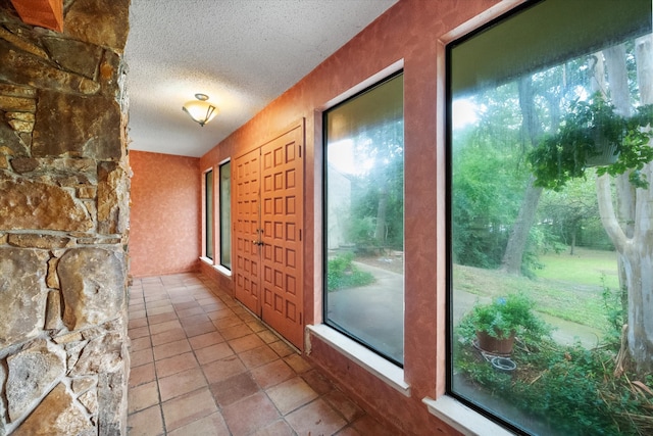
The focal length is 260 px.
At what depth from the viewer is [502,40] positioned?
128cm

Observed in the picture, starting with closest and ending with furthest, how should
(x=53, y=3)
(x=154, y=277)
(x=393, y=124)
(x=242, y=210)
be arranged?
(x=53, y=3)
(x=393, y=124)
(x=242, y=210)
(x=154, y=277)

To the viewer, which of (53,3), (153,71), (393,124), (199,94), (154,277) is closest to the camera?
(53,3)

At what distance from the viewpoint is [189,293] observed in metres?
4.29

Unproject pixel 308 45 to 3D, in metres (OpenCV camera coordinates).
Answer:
(-0.14, -1.31, 1.94)

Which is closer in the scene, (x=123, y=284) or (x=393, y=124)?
(x=123, y=284)

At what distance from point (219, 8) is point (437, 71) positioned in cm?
140

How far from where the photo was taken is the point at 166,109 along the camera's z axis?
3191mm

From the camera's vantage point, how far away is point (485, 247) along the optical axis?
4.38 ft

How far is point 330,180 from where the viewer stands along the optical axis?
229 cm

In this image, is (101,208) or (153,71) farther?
(153,71)

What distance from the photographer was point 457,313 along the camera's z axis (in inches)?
55.9

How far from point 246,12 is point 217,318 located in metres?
3.23

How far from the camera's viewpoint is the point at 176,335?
285 centimetres

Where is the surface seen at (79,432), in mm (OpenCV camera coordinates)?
(-1106, 958, 1142)

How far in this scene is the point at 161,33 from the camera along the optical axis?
6.01 feet

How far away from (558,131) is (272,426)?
2.24 m

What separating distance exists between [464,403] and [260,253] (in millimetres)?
2447

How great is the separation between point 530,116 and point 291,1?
148 centimetres

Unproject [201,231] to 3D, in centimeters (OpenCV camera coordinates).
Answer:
(-284, 30, 581)

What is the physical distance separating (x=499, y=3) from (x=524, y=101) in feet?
1.50

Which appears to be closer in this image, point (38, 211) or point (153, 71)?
point (38, 211)

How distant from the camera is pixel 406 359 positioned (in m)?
1.52
